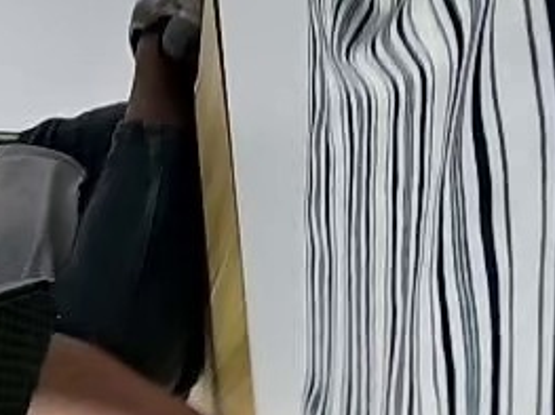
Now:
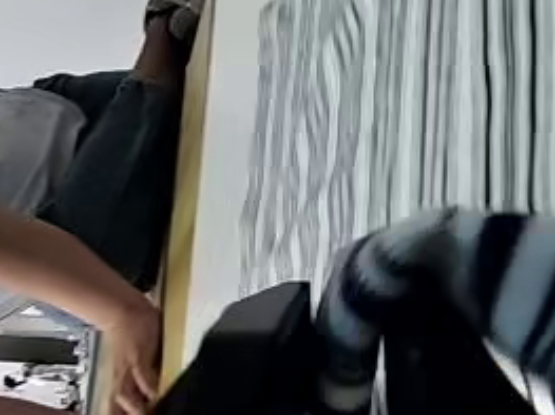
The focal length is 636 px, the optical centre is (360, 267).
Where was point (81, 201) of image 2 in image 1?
[92, 286]
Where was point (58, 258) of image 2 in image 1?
[75, 378]
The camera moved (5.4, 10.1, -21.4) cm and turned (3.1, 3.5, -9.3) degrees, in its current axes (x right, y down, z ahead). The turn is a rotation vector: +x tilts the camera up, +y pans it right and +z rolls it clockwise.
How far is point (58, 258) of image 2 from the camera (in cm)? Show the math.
Same point in image 1: (75, 378)
Lens distortion: small
Without the rotation = (75, 378) rotated by (-3.1, -3.5, 9.3) degrees = (6, 365)
Shift in y = 365 - 258 = 107 px
Pixels from centre = 365 - 267 = 98 px
Depth = (focal length * move down - pixels from centre * move ahead) / shift = (636 * 10.1 - 98 * (-21.4)) / 107 = (6423.6 - (-2097.2)) / 107 = 8520.8 / 107 = 79.6 cm
